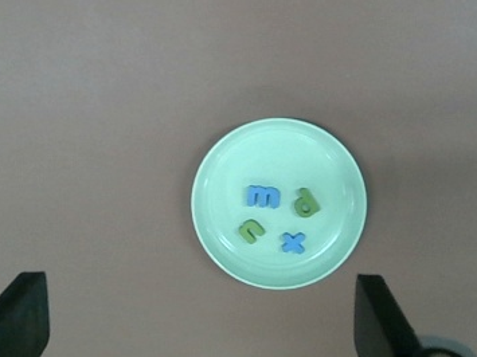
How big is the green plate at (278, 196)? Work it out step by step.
Actual size ≈ 19.9 cm
Edge pixels: (192, 204), (366, 204)
Apparent size = 366 − 192 = 174 px
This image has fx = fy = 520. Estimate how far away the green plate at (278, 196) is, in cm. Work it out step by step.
Depth = focal length × actual size ÷ apparent size = 520 × 19.9 ÷ 174 = 59.5 cm
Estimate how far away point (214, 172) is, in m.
0.61
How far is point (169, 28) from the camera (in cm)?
61.6
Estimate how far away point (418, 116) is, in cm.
61.2
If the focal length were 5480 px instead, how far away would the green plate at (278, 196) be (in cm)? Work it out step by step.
Depth = focal length × actual size ÷ apparent size = 5480 × 19.9 ÷ 174 = 626.7 cm
